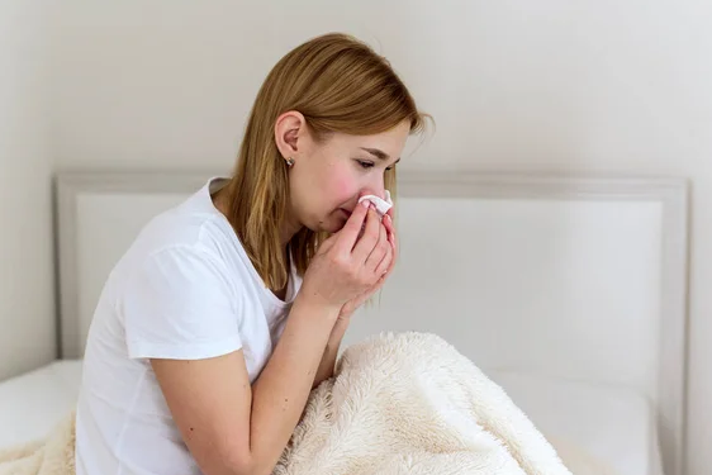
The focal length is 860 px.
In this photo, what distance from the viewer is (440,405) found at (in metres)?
1.03

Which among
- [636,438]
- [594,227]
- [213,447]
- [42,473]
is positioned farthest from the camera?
[594,227]

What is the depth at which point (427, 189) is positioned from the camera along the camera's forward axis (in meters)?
1.83

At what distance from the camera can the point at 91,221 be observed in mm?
2028

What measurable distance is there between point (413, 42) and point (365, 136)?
0.82 metres

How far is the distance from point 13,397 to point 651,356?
1.27 m

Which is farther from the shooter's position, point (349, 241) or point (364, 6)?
point (364, 6)

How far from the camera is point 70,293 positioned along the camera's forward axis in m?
2.07

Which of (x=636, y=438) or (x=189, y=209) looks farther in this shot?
(x=636, y=438)

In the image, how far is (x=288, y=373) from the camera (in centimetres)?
104

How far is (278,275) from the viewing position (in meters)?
1.13

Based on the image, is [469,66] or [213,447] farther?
[469,66]

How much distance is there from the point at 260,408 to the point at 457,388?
0.81 feet

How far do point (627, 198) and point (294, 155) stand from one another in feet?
2.87

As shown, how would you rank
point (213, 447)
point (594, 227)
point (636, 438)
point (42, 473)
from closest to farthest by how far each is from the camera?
point (213, 447) → point (42, 473) → point (636, 438) → point (594, 227)

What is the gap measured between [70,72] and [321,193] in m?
1.20

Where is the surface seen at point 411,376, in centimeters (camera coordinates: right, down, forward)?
(7, 17, 105)

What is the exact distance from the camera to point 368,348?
1127mm

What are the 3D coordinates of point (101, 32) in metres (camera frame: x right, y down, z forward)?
(-0.60, -0.49, 2.05)

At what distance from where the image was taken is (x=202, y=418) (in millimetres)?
979

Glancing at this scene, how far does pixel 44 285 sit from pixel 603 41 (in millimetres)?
1383

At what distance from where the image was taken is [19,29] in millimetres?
1960

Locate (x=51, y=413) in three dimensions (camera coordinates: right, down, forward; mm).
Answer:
(-569, 329, 1613)
